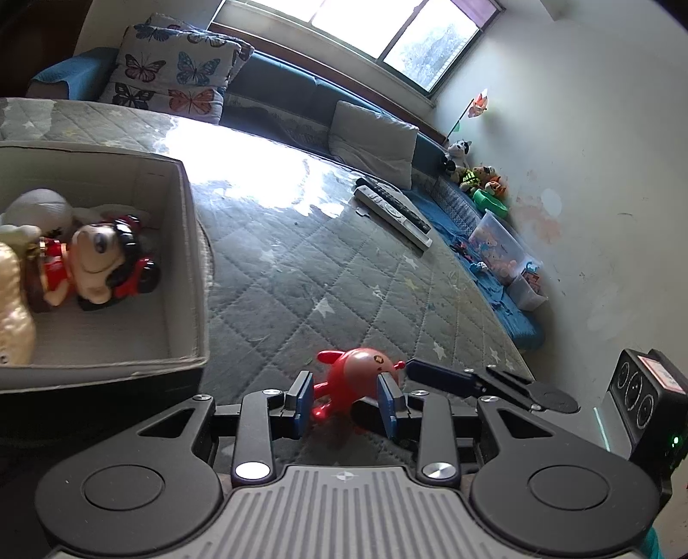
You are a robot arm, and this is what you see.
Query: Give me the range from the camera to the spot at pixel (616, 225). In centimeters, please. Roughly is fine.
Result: 134 cm.
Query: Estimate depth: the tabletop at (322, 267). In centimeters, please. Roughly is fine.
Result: 34 cm.
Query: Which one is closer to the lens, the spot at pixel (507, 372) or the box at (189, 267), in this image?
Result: The box at (189, 267).
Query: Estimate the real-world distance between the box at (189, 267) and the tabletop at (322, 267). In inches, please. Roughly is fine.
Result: 8 in.
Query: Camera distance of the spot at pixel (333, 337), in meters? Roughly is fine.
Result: 0.28 m.
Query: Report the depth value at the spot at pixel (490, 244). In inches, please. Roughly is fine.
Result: 69 in.
